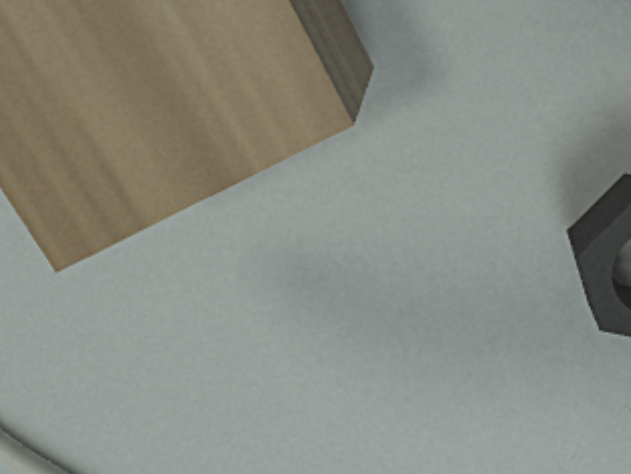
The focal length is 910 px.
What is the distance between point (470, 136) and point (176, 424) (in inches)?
3.33

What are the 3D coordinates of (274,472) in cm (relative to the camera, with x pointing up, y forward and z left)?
(-4.9, 19.1, 0.9)

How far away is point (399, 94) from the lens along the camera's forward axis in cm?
16.2

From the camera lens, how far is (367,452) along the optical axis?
0.187m

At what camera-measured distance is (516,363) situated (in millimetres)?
177

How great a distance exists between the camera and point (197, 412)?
18.9 centimetres

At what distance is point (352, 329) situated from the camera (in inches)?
7.02

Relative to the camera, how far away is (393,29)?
0.519ft

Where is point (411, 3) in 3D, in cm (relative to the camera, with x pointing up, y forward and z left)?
(4.0, 15.6, -1.7)

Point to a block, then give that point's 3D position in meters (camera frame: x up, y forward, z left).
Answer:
[126, 17], at (0.028, 0.116, 0.024)

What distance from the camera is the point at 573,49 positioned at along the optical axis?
0.156 metres

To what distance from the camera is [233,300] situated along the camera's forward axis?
0.588ft
